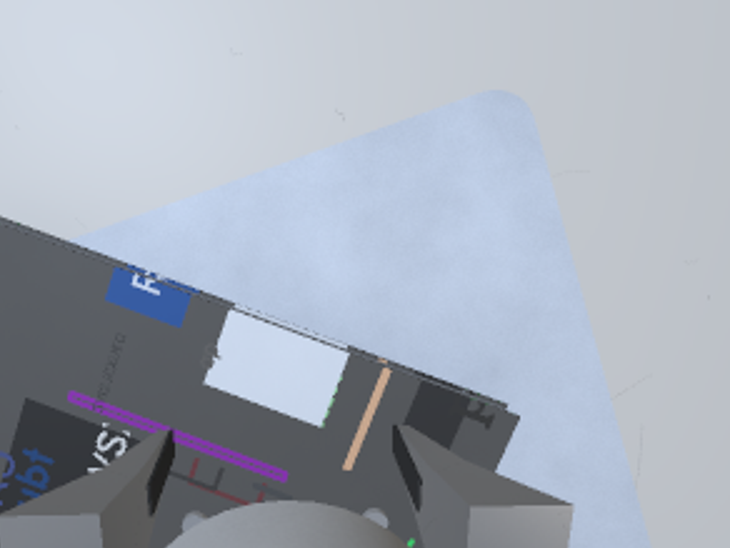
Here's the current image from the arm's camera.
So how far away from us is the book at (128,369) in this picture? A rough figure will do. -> approximately 17 cm
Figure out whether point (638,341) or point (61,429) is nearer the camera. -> point (61,429)
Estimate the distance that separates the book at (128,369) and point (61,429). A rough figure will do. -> approximately 4 cm
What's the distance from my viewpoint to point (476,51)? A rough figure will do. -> approximately 18 cm
